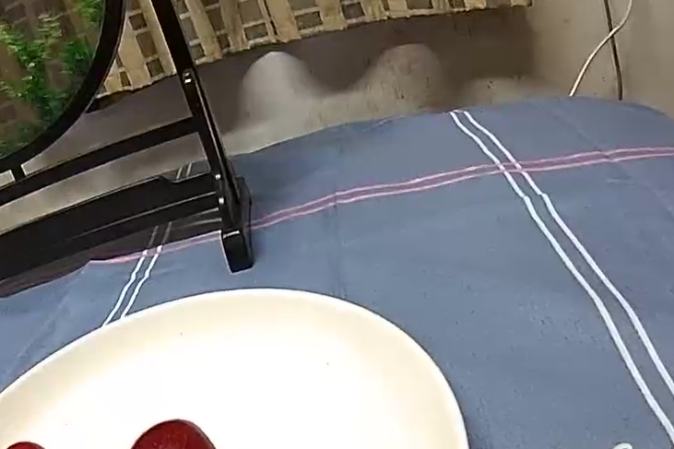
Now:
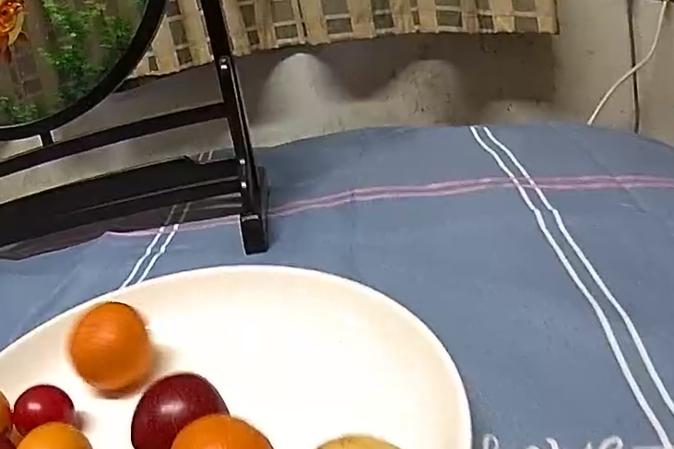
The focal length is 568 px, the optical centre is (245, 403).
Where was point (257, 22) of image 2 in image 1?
[225, 25]
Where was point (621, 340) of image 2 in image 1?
[624, 331]
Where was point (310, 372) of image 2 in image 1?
[301, 399]
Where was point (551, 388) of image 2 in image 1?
[554, 394]
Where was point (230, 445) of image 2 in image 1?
out of view
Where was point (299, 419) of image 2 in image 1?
out of view
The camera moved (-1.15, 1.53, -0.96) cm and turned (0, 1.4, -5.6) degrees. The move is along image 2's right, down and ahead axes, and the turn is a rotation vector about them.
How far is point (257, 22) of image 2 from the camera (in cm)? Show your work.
Same point in image 1: (225, 25)
Lens distortion: too large to triangulate
Depth by eye ~ 85.4 cm
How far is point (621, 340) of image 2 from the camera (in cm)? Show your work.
Same point in image 1: (624, 331)
Lens distortion: too large to triangulate
Depth by eye ~ 23.5 cm
